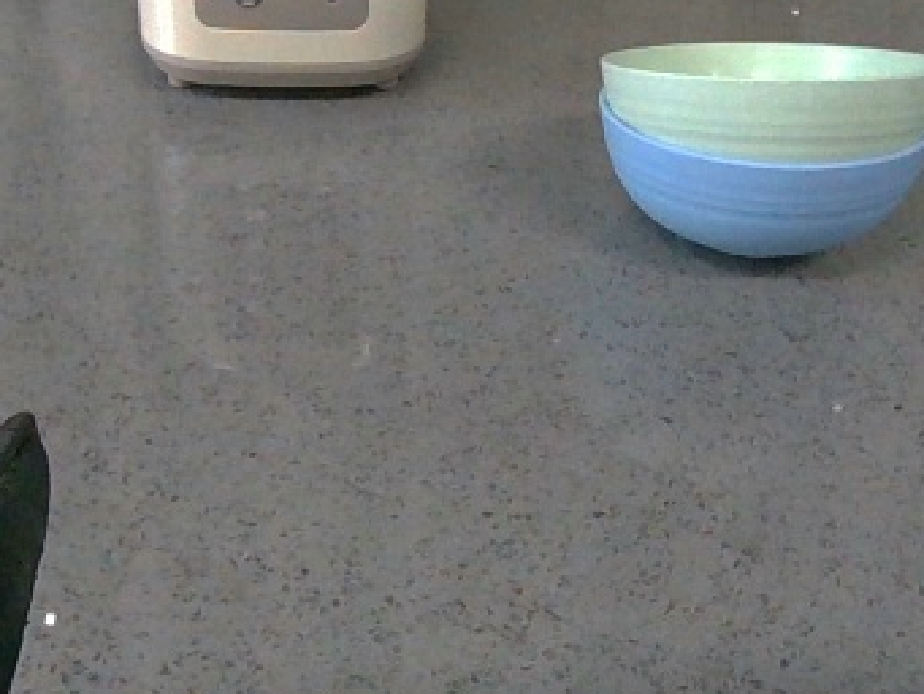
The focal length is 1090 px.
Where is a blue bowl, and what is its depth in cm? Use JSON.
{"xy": [727, 204], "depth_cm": 41.0}
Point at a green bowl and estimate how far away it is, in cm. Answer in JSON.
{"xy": [732, 101], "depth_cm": 39.3}
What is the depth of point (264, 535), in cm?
32.2
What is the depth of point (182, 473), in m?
0.342
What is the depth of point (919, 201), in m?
0.502
